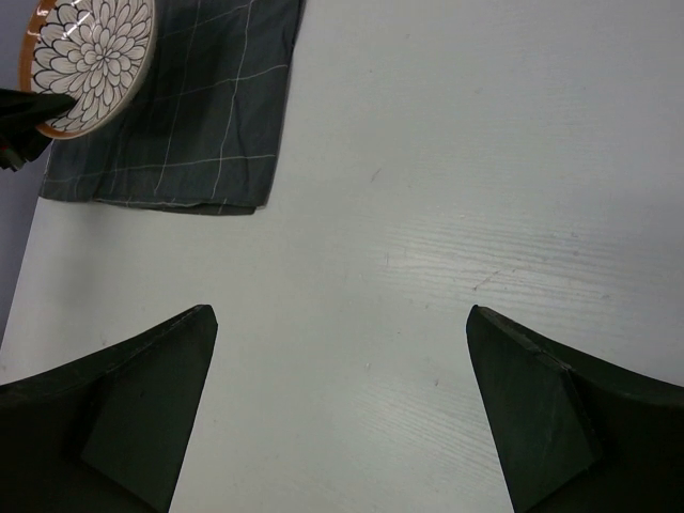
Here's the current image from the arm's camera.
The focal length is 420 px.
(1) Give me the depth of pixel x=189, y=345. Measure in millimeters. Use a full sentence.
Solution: Relative to the camera, pixel x=189, y=345 sits at a depth of 126mm.
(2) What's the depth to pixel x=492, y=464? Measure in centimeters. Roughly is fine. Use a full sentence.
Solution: In camera coordinates, pixel x=492, y=464 has a depth of 26cm.
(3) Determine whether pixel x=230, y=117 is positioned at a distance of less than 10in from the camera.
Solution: No.
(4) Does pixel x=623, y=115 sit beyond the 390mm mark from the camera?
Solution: No.
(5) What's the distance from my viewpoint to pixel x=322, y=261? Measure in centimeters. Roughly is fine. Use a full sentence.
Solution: Pixel x=322, y=261 is at a depth of 35cm.
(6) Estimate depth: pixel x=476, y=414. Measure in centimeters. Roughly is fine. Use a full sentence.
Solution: Along the camera's viewing axis, pixel x=476, y=414 is 27cm out.
